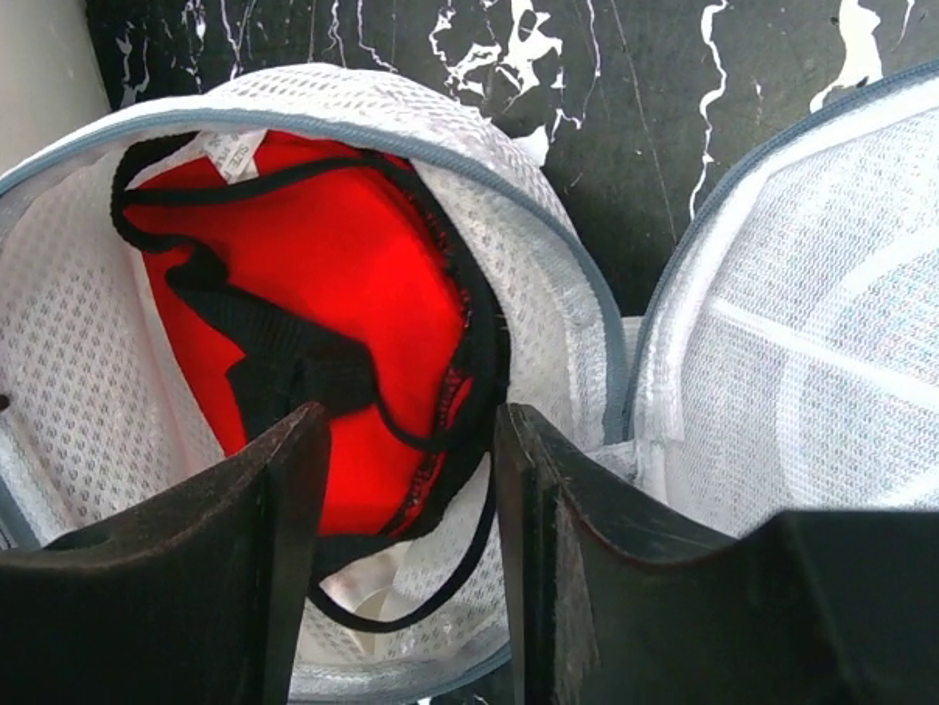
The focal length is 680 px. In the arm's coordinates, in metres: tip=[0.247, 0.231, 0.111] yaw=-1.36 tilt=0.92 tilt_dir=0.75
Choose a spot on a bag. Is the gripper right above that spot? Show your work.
Bag: pixel (893, 246)
Where the gripper would land: (469, 395)
Offset right in the image ~ 0.088 m
Offset up in the image ~ 0.037 m
Image right, in the arm's axes = (cos(yaw), sin(yaw)) = (cos(-1.36), sin(-1.36)) = (0.209, -0.978)
Image up, in the arm's axes = (-sin(yaw), cos(yaw)) = (0.978, 0.209)
Move = offset right * image right + offset up * image up = 0.088 * (0.209, -0.978) + 0.037 * (0.978, 0.209) = (0.055, -0.078) m
New position = tip + move = (0.247, 0.231) + (0.055, -0.078) = (0.302, 0.153) m
Length of the move = sqrt(0.055**2 + (-0.078)**2) = 0.095 m
Lined up (within 0.02 m)? 0.095 >= 0.02, so no
